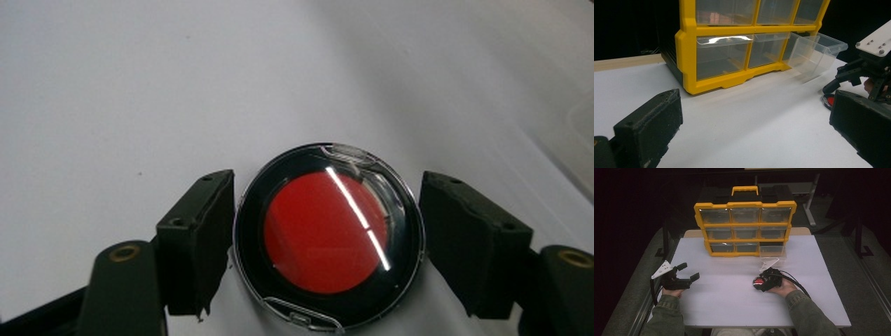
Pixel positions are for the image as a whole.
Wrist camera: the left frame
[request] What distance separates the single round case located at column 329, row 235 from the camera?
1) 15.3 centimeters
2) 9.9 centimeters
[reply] 2
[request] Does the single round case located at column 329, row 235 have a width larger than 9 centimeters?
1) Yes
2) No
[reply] 2
